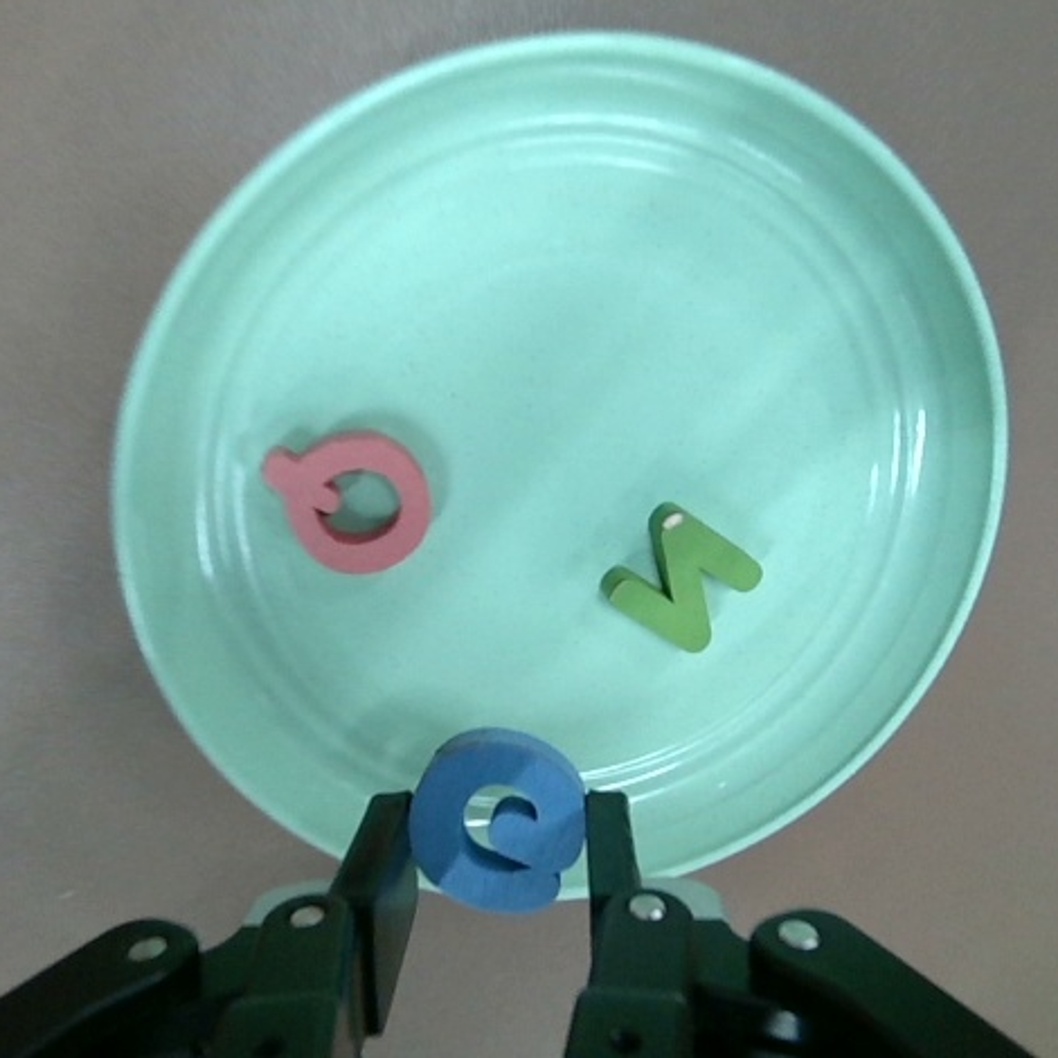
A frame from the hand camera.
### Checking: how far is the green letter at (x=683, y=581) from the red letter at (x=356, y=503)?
8.1 centimetres

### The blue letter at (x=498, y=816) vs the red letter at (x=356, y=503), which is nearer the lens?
The blue letter

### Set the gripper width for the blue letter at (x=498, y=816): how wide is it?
3.0 centimetres

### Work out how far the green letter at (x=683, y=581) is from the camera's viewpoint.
21.6 centimetres

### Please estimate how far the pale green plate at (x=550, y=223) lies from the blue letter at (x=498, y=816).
12.2 centimetres

